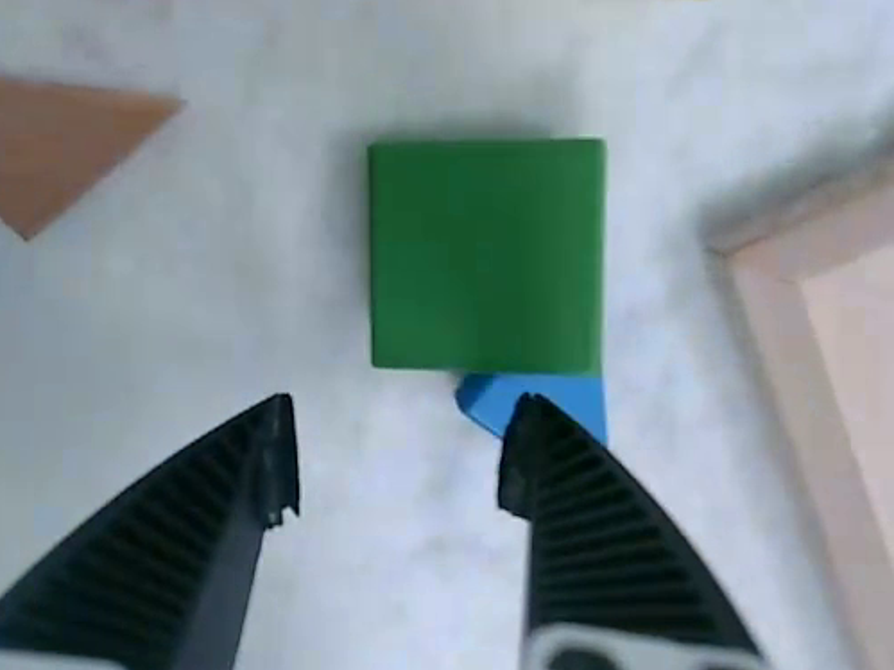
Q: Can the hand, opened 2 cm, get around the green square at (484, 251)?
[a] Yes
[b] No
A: [b]
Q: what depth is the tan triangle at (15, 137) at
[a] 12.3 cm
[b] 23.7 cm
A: [a]
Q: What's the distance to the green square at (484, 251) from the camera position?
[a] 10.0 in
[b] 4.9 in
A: [b]
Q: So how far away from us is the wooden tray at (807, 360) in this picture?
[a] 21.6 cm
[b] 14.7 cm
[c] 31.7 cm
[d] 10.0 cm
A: [b]
